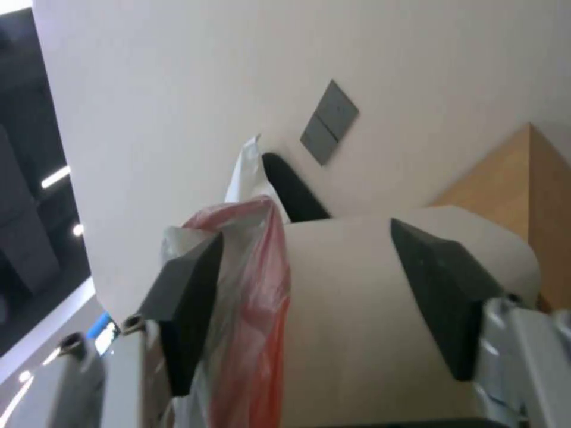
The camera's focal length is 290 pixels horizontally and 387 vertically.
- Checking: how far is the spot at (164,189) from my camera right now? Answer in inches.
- 55.8 in
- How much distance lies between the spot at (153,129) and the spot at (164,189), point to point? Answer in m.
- 0.255 m
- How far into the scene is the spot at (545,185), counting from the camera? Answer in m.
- 0.430 m
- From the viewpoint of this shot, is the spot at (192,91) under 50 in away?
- yep
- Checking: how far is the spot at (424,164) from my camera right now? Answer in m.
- 0.665 m
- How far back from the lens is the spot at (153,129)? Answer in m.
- 1.242 m
